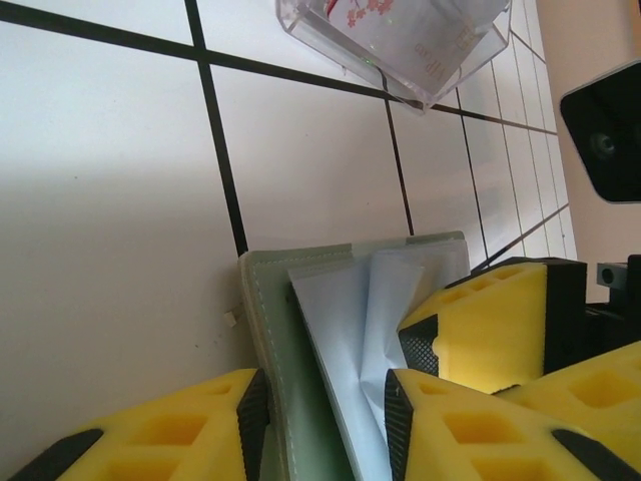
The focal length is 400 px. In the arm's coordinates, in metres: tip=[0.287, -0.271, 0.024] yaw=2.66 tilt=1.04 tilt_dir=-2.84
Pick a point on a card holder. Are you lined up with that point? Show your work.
Card holder: at (272, 346)
Spot straight below the gripper: (272, 379)
Gap right in the image: about 0.000 m
Gap up in the image: about 0.008 m
Image right, in the arm's axes = (cos(yaw), sin(yaw)) = (cos(2.66), sin(2.66)) = (-0.886, 0.463)
Image up, in the arm's axes = (-sin(yaw), cos(yaw)) = (-0.463, -0.886)
Move = gap right * image right + gap up * image up = 0.000 * (-0.886, 0.463) + 0.008 * (-0.463, -0.886) = (-0.004, -0.007) m
New position = tip + move = (0.287, -0.271) + (-0.004, -0.007) = (0.283, -0.278) m
Distance to move = sqrt((-0.004)^2 + (-0.007)^2) = 0.008 m
Lined up (within 0.02 m)? 0.008 < 0.02, so yes
